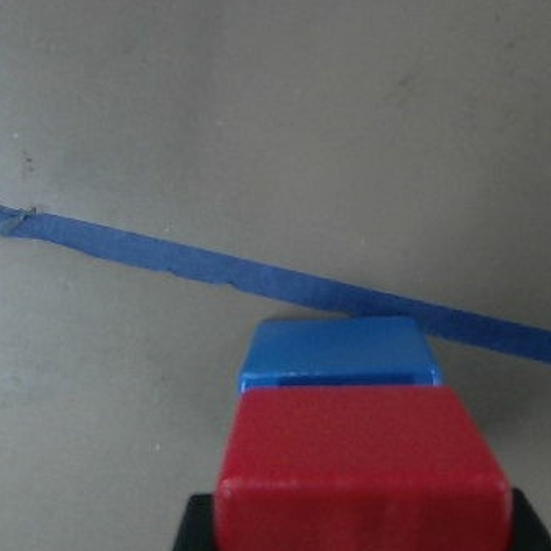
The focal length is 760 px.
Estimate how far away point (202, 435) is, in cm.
23.9
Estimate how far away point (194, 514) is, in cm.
14.4
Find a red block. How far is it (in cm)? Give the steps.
Location: (364, 499)
Endpoints: (215, 519), (509, 519)
Span in the image = 509 - 215 = 294 px
True span ≈ 5.2 cm
Depth = focal length × true span / span in the image = 760 × 5.2 / 294 = 13.4 cm
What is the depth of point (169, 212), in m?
0.23
